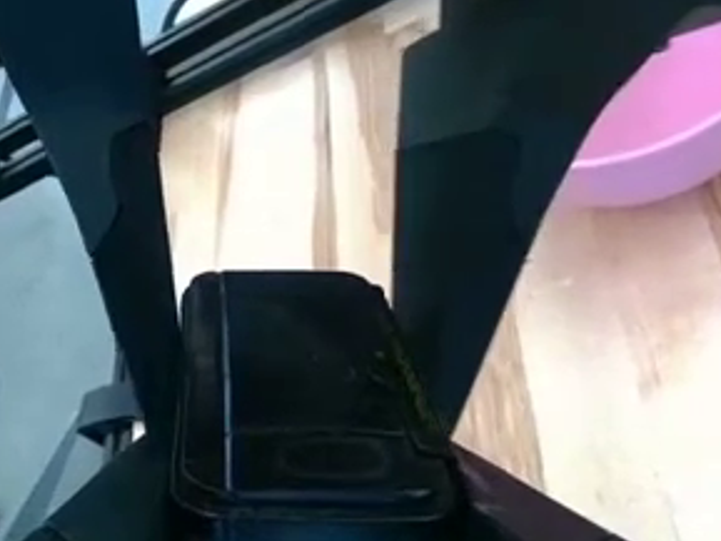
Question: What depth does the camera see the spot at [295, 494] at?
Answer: 8.0 cm

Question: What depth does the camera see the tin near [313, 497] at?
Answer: 8.0 cm

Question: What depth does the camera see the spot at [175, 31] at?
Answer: 64.5 cm

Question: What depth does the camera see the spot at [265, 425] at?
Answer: 9.0 cm

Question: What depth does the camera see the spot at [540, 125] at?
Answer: 11.7 cm

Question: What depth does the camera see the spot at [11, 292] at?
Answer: 211.7 cm

